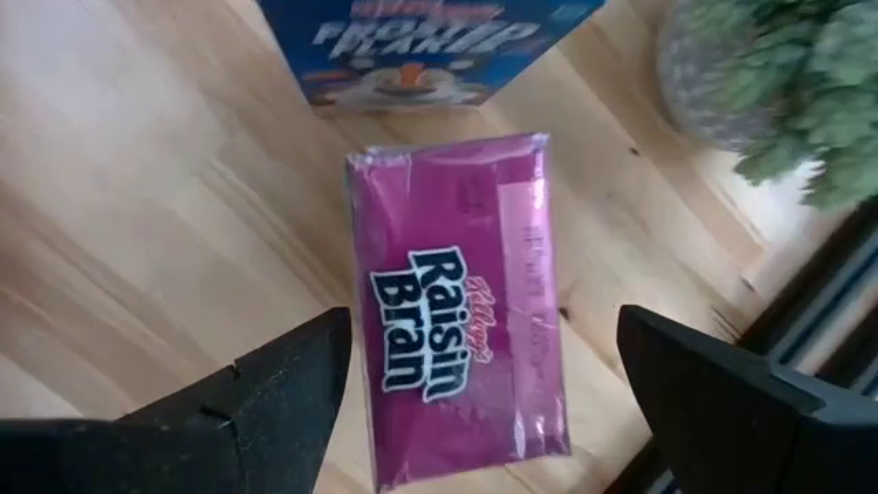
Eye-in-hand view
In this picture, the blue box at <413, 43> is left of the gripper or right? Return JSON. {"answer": "left"}
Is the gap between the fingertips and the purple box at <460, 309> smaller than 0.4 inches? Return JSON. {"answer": false}
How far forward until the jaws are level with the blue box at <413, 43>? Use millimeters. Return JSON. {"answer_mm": 26}
